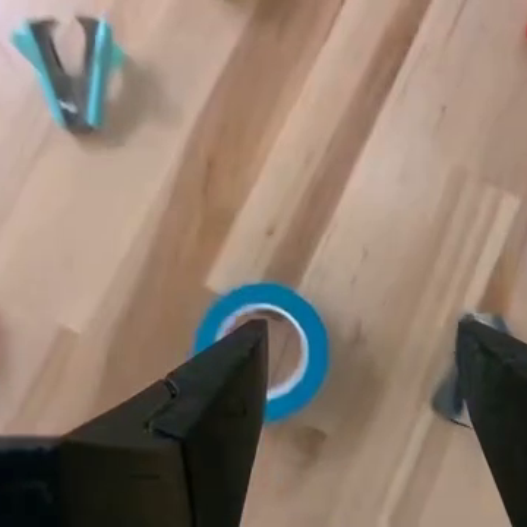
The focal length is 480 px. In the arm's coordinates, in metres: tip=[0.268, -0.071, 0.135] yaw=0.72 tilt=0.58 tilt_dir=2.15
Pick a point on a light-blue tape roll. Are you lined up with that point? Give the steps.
Light-blue tape roll: pixel (314, 352)
Going straight down, the gripper lands at: (323, 362)
Gap right in the image ≈ -0.005 m
Gap up in the image ≈ 0.005 m
Image right, in the arm's axes = (cos(yaw), sin(yaw)) = (cos(0.72), sin(0.72)) = (0.752, 0.659)
Image up, in the arm's axes = (-sin(yaw), cos(yaw)) = (-0.659, 0.752)
Move = gap right * image right + gap up * image up = -0.005 * (0.752, 0.659) + 0.005 * (-0.659, 0.752) = (-0.007, 0.000) m
Target = tip + move = (0.268, -0.071) + (-0.007, 0.000) = (0.261, -0.071) m
Length of the move = sqrt((-0.007)^2 + 0.000^2) = 0.007 m
Lined up (within 0.02 m)? 0.007 < 0.02, so yes
